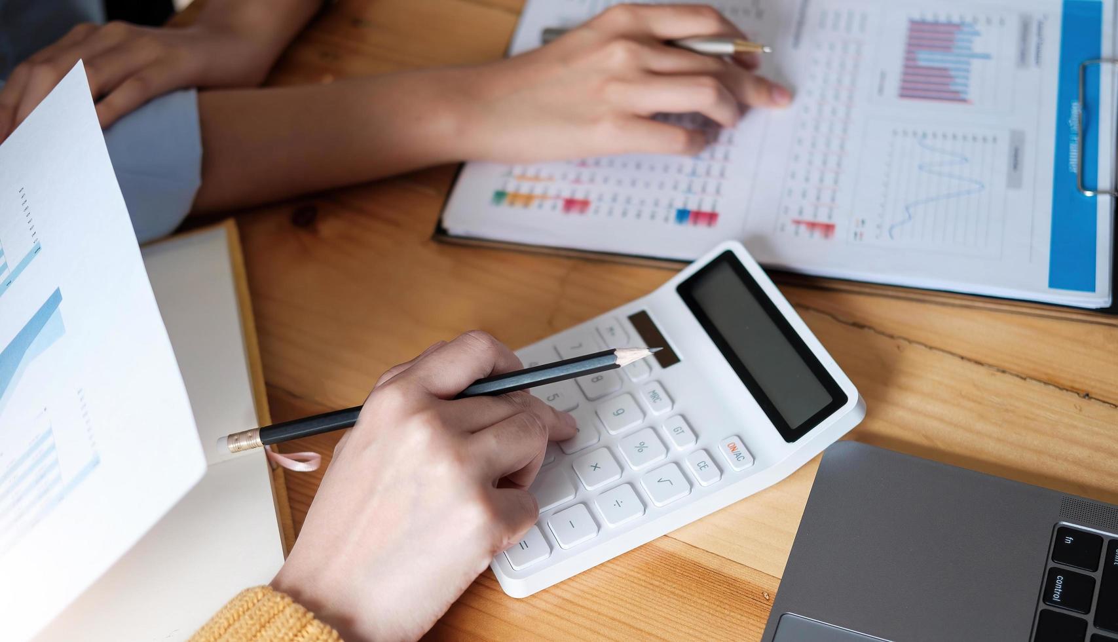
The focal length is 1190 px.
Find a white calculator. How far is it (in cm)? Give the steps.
Pixel: (676, 416)
Endpoints: (496, 570), (797, 316)
Apparent size = sqrt((797 - 496)^2 + (570 - 316)^2) = 394 px
Real size ≈ 16.5 cm
Distance from the camera = focal length * real size / apparent size = 1190 * 16.5 / 394 = 49.8 cm
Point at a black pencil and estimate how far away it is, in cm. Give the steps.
Pixel: (471, 392)
Endpoints: (223, 445), (659, 348)
Apparent size = sqrt((659 - 223)^2 + (445 - 348)^2) = 447 px
Real size ≈ 18.1 cm
Distance from the camera = focal length * real size / apparent size = 1190 * 18.1 / 447 = 48.2 cm
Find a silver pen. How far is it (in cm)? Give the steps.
Pixel: (690, 42)
Endpoints: (542, 34), (770, 49)
Apparent size = sqrt((770 - 542)^2 + (49 - 34)^2) = 228 px
Real size ≈ 11.8 cm
Distance from the camera = focal length * real size / apparent size = 1190 * 11.8 / 228 = 61.6 cm
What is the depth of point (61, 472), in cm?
43.9
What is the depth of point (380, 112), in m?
0.614
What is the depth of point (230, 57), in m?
0.646
